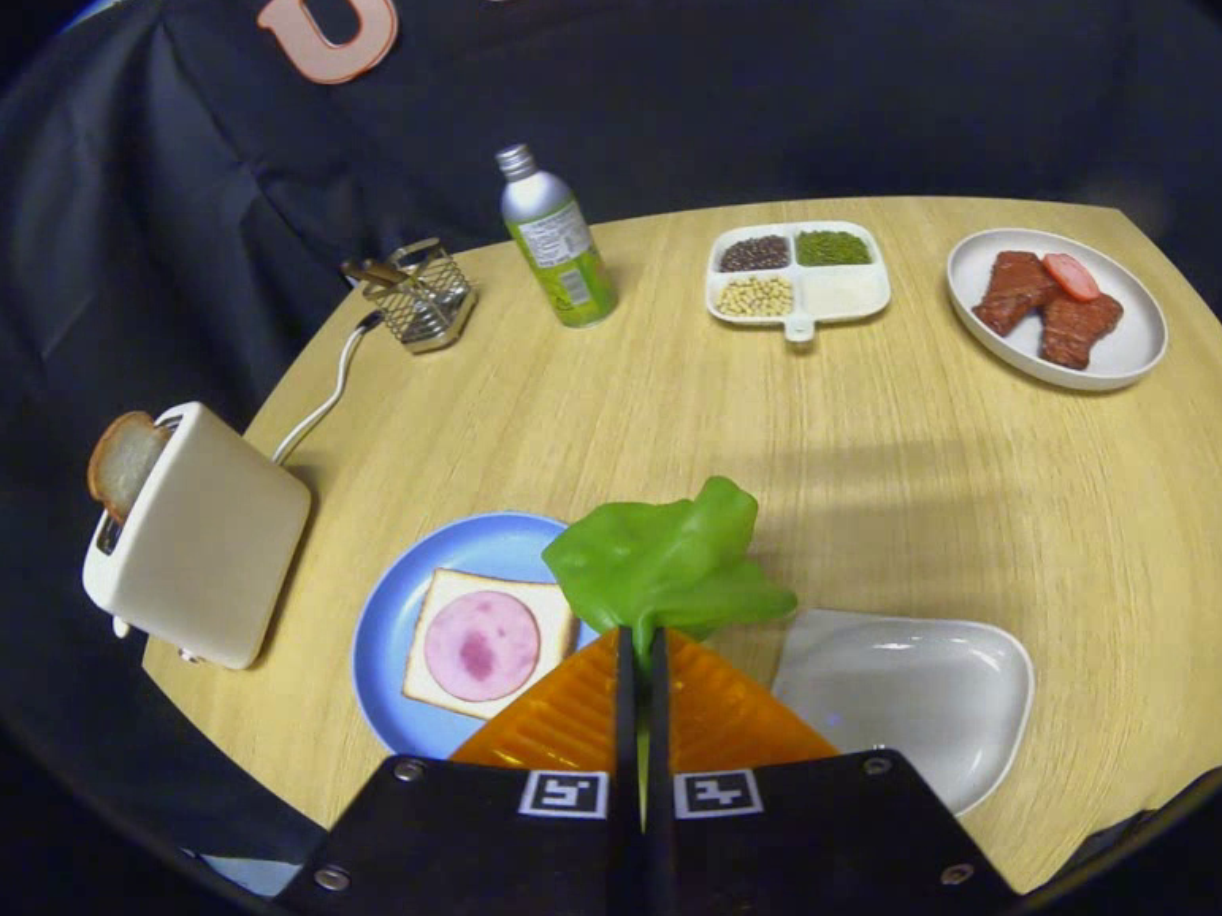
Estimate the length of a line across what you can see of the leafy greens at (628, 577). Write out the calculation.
Physical span ≈ 6.3 cm
Opposite edges: (564, 594), (749, 547)
Span in pixels = √((749 - 564)² + (594 - 547)²) = 191 px
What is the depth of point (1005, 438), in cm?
27.6
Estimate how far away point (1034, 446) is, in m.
0.265
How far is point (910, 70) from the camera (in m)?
0.375
